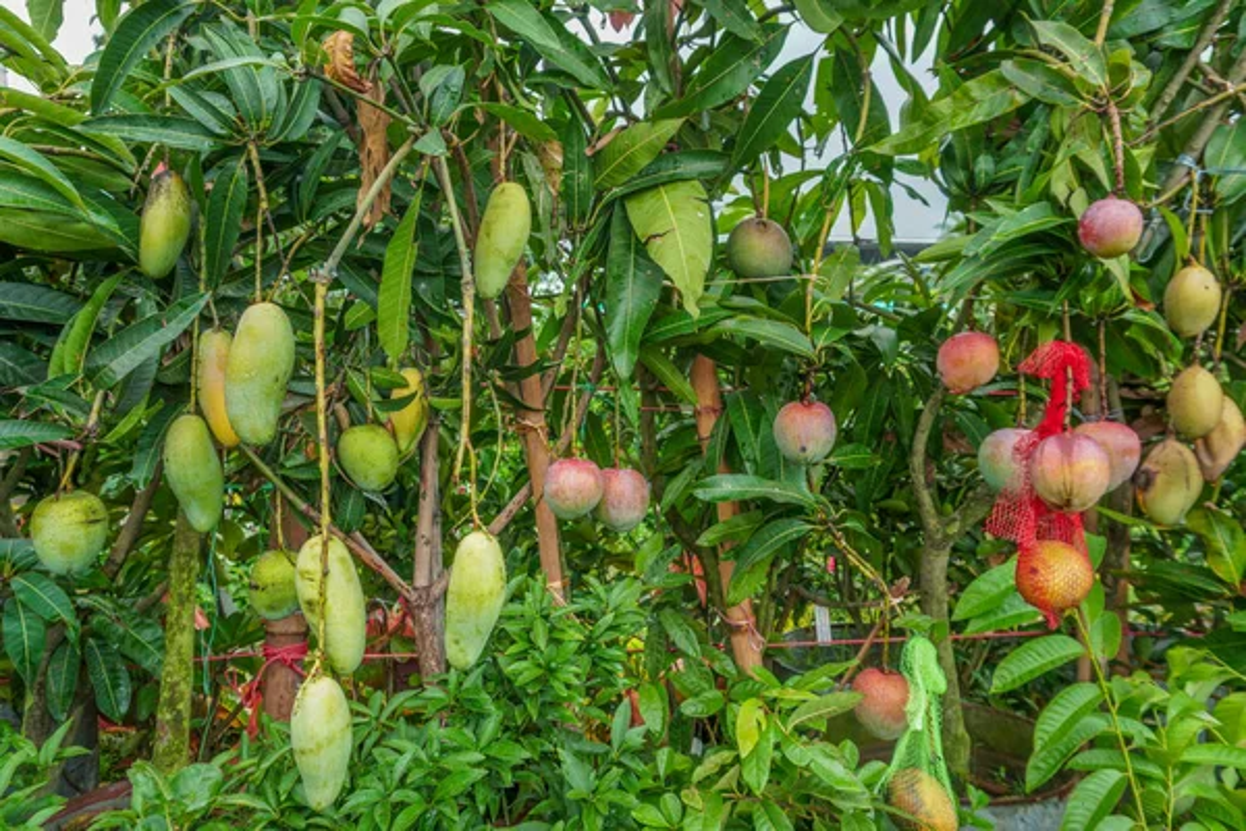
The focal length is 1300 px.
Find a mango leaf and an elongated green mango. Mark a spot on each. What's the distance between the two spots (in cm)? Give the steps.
Mango leaf: pixel (397, 285), depth: about 144.4 cm
Elongated green mango: pixel (258, 372), depth: about 131.7 cm
Offset across the image: about 15.6 cm
Depth offset = 144.4 - 131.7 = 12.7 cm
Straight-line distance = sqrt(offset across the image^2 + depth offset^2) = sqrt(15.6^2 + 12.7^2) = 20.1 cm
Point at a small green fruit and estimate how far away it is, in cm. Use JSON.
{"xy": [165, 223], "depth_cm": 148.0}
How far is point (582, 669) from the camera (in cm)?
151.2
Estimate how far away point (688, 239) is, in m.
1.591
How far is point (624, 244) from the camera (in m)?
1.663
